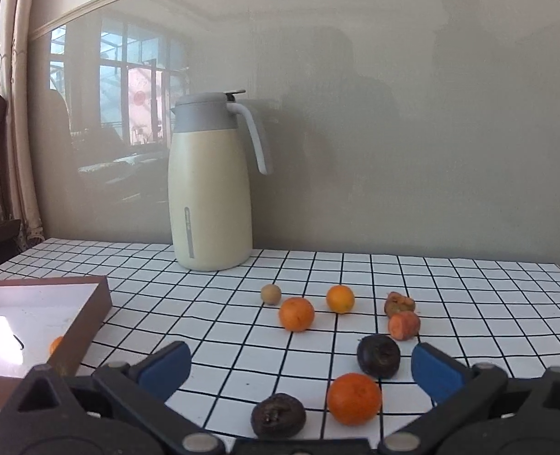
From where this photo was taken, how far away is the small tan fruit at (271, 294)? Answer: Somewhere near 0.413 m.
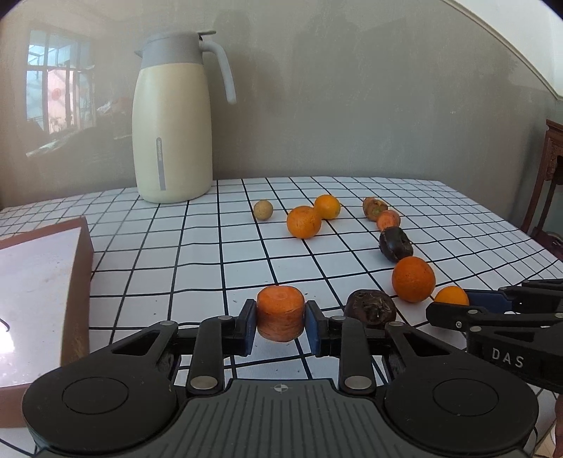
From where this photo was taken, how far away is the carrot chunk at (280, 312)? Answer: Somewhere near 0.132 m.
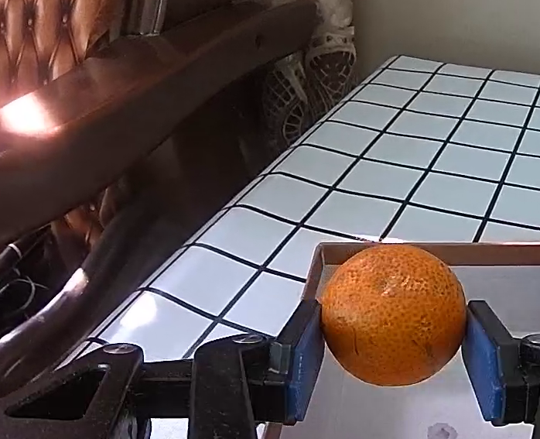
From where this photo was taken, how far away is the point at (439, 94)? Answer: Somewhere near 0.442 m.
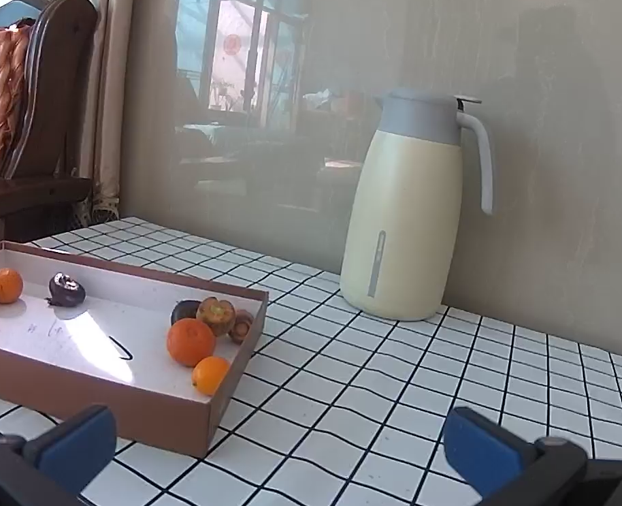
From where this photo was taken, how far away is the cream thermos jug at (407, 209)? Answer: Somewhere near 0.562 m.
